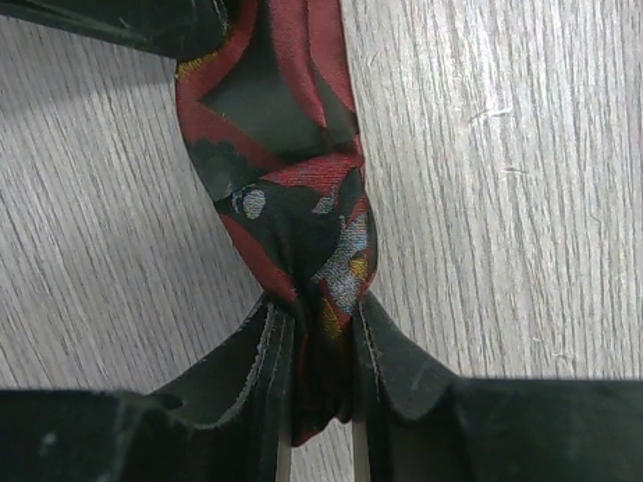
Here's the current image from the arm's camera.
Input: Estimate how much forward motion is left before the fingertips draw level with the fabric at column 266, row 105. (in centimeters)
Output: 2.2
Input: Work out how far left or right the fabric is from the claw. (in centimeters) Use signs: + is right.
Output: -1.2
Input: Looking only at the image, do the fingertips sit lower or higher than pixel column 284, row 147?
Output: lower
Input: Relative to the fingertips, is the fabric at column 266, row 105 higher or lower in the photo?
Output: higher
